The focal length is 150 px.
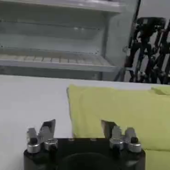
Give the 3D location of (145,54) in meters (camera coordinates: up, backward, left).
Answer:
(0.213, -1.105, -0.418)

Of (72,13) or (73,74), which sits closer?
(72,13)

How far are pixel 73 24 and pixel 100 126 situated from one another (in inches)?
42.82

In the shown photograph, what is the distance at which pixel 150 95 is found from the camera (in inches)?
19.18

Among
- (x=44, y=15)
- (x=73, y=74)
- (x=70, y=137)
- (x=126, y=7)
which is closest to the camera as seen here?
(x=70, y=137)

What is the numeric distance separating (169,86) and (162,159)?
1.296 feet

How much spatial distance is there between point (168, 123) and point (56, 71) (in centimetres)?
106.1

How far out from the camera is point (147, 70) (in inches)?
43.25

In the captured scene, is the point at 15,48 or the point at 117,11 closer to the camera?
the point at 117,11

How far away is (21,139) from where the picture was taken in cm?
24.2

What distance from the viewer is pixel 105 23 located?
4.124ft

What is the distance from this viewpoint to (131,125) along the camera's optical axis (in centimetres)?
32.0

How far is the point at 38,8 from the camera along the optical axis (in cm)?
114.0

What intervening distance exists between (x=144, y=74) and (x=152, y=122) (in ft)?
2.756

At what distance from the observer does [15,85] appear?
1.422 ft

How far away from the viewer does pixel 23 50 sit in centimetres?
116.6

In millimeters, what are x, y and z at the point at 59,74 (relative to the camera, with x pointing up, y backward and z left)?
(90, -1317, 222)
